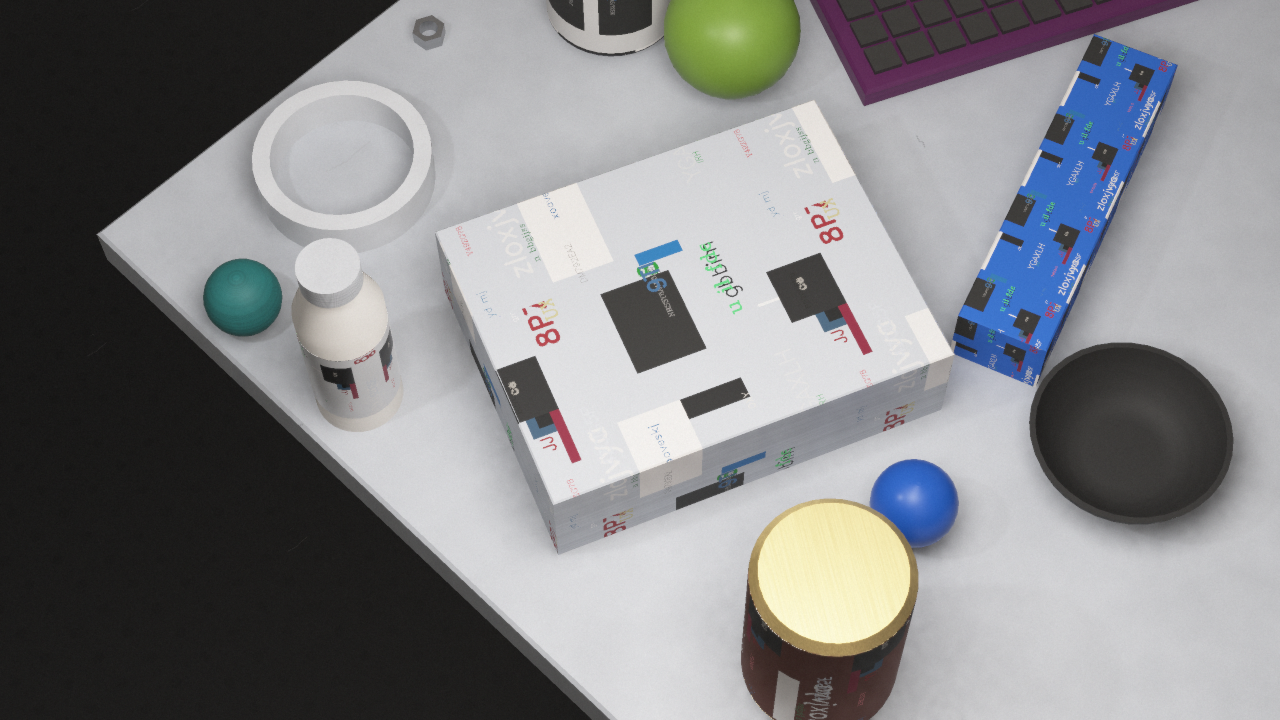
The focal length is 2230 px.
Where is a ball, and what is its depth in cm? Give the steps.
Position in the image: (242, 297)
Opposite edges: (215, 325), (269, 270)
Apparent span = sqrt((269 - 215)^2 + (325 - 270)^2) = 77 px
Physical span ≈ 3.9 cm
Distance = focal length * physical span / apparent span = 2230 * 3.9 / 77 = 112.9 cm
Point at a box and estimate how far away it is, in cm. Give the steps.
Position in the image: (691, 323)
Opposite edges: (490, 396), (893, 243)
Apparent span = sqrt((893 - 490)^2 + (396 - 243)^2) = 431 px
Physical span ≈ 21.3 cm
Distance = focal length * physical span / apparent span = 2230 * 21.3 / 431 = 110.2 cm
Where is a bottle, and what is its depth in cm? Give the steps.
Position in the image: (345, 338)
Opposite edges: (300, 345), (389, 324)
Apparent span = sqrt((389 - 300)^2 + (345 - 324)^2) = 91 px
Physical span ≈ 4.3 cm
Distance = focal length * physical span / apparent span = 2230 * 4.3 / 91 = 105.4 cm
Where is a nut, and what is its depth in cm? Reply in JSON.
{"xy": [425, 26], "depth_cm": 124.1}
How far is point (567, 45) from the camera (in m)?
1.239
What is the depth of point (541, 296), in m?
1.093
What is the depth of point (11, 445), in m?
2.026
